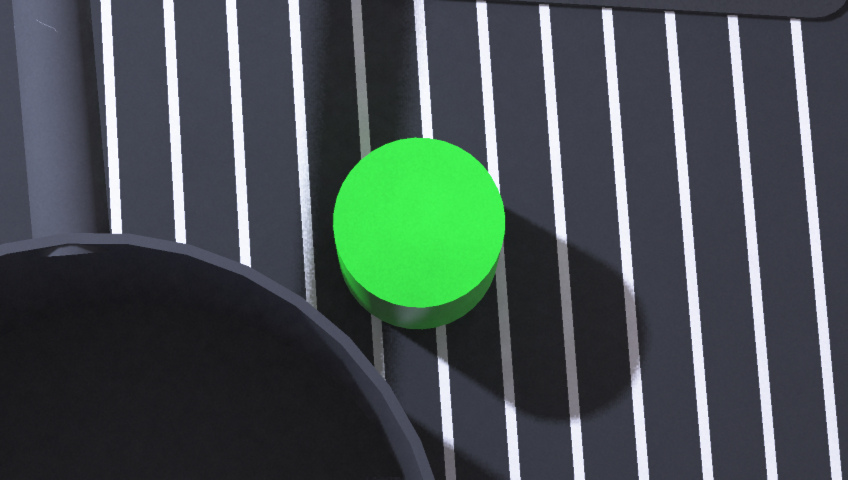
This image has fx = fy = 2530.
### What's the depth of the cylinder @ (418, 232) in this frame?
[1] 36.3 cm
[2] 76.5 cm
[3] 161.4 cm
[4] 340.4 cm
[2] 76.5 cm

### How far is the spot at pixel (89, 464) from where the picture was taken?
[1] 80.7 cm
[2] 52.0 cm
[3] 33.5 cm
[1] 80.7 cm

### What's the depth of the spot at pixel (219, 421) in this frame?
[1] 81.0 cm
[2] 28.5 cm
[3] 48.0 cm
[1] 81.0 cm

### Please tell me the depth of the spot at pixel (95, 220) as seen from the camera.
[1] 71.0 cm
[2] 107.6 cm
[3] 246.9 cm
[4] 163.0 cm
[1] 71.0 cm

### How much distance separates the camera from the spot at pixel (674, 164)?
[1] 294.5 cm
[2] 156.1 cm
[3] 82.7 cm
[3] 82.7 cm

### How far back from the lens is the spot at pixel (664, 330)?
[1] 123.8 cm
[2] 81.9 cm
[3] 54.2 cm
[2] 81.9 cm

